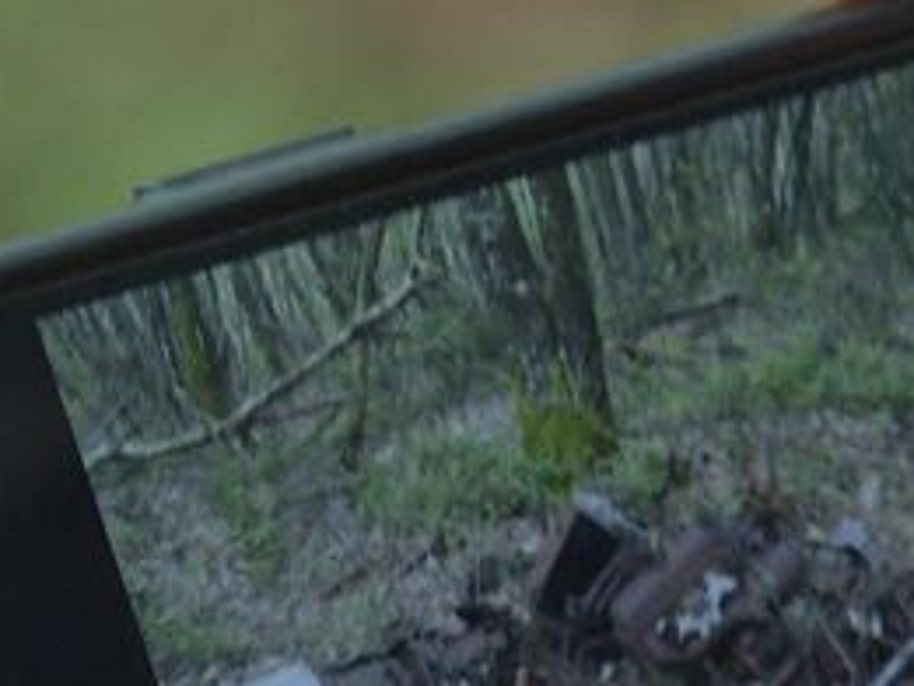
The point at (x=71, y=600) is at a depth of 37 centimetres.
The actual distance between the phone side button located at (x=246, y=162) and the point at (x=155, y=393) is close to 2 centimetres.
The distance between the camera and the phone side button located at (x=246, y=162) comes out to 38 centimetres.
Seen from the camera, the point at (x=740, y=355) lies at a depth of 39 centimetres.
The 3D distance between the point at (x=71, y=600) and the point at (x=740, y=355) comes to 6 centimetres.
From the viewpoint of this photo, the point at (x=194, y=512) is 37 centimetres away.
